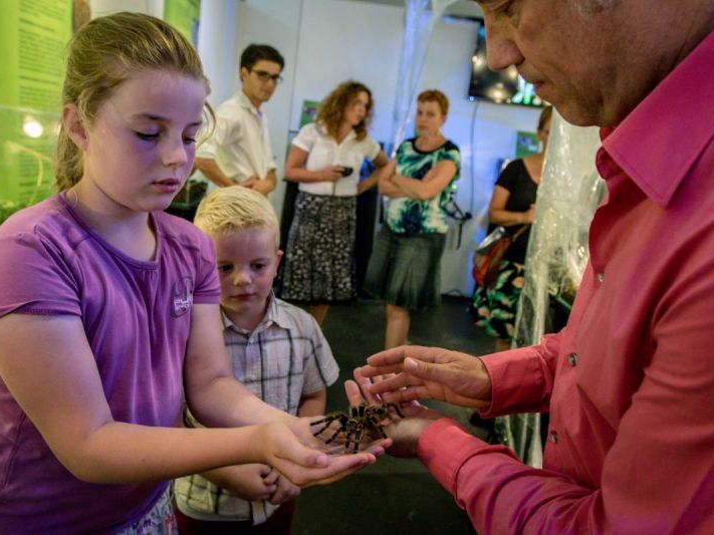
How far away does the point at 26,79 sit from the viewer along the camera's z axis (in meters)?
2.37

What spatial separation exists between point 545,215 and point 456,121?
4.37 meters

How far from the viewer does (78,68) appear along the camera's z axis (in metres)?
1.02

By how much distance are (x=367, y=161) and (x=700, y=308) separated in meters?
5.25

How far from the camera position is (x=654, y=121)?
2.46ft

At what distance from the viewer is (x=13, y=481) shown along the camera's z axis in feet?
3.28

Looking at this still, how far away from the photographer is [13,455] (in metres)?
0.99

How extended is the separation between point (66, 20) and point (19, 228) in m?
2.18

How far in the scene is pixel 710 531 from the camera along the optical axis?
635mm

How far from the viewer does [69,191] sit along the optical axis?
40.9 inches

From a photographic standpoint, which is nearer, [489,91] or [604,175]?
[604,175]

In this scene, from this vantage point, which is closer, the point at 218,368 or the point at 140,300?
the point at 140,300

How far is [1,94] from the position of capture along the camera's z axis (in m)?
2.23

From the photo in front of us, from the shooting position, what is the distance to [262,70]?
13.0 feet

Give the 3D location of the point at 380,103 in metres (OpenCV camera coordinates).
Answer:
(0.28, -1.96, 6.72)

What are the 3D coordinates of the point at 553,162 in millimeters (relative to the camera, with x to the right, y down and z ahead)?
(945, -507, 2712)

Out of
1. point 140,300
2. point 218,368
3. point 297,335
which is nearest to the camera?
point 140,300

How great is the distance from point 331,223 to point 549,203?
6.08 feet

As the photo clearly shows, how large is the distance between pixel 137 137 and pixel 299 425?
0.62 metres

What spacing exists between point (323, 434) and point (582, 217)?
183 cm

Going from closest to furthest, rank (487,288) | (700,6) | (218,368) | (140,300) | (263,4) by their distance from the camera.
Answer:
1. (700,6)
2. (140,300)
3. (218,368)
4. (487,288)
5. (263,4)

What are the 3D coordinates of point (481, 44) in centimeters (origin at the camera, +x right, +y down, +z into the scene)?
(145, -259, 655)
